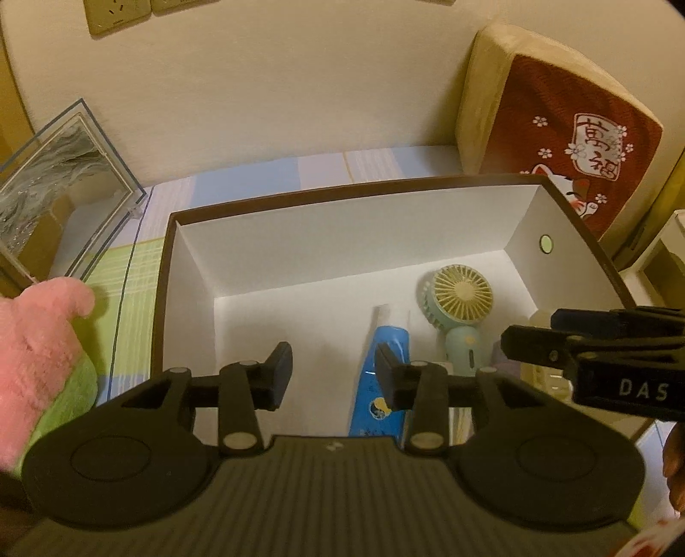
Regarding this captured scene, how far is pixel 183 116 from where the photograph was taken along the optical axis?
35.5cm

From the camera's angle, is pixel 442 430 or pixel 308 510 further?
pixel 442 430

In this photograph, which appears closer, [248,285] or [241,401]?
[241,401]

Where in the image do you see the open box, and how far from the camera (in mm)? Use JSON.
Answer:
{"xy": [342, 195], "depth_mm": 237}

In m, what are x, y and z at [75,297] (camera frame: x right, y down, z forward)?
(-0.245, 0.024, 0.230)

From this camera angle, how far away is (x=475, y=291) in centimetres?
27.8

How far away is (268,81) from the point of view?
35.3 cm

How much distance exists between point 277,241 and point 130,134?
0.976ft

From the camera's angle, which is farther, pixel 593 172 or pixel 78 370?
pixel 593 172

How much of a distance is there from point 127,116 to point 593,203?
627mm

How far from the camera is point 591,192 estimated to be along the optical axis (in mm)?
301

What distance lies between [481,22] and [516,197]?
0.948 ft

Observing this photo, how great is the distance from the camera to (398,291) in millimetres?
317

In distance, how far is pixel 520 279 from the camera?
0.328 metres

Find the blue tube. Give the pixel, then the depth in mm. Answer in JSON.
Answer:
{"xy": [367, 389], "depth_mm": 248}

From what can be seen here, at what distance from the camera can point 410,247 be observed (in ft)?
1.004

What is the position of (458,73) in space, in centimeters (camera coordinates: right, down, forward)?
(18.8, -29.9, 38.9)

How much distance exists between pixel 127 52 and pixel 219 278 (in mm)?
310

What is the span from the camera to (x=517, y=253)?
329 mm
